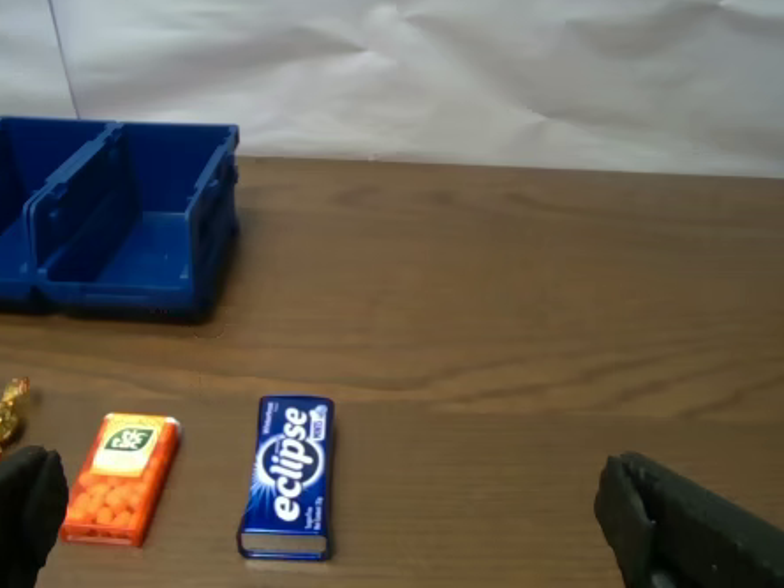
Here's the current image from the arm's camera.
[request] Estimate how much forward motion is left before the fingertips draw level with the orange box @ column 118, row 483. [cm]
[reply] Looks like 11 cm.
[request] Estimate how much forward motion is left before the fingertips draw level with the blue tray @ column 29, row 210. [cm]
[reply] Looks like 24 cm.
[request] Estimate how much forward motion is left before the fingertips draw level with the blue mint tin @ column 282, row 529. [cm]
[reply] Looks like 9 cm.
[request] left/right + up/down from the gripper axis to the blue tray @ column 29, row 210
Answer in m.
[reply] The alignment correction needed for the blue tray @ column 29, row 210 in the gripper frame is 0.19 m to the left and 0.05 m down.
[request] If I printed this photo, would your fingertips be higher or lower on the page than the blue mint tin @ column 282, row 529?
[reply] The fingertips are higher in the photo.
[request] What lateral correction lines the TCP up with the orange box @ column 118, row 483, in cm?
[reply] Probably 10 cm to the left.
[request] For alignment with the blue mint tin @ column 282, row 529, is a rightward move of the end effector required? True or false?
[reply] false
